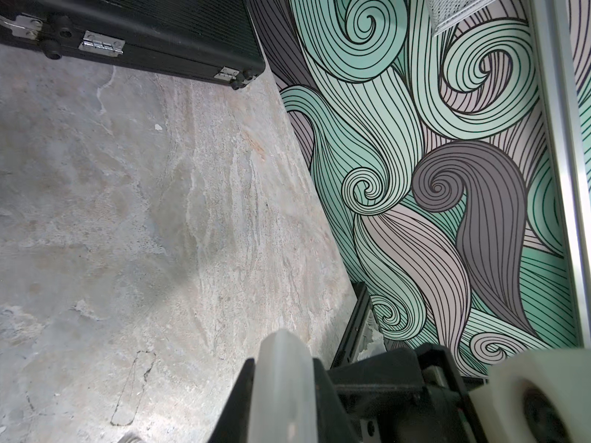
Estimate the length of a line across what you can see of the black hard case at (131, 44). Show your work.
Actual size ≈ 27.7 cm
Endpoints: (7, 44), (258, 44)
Size in the image = 258 - 7 = 251 px
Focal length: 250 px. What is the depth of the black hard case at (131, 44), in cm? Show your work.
Distance = focal length · actual size / size in the image = 250 · 27.7 / 251 = 27.6 cm
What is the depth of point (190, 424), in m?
0.257
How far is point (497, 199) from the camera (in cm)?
47.7
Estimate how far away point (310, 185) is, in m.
0.555
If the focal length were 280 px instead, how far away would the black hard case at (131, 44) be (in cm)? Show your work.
Distance = focal length · actual size / size in the image = 280 · 27.7 / 251 = 30.9 cm
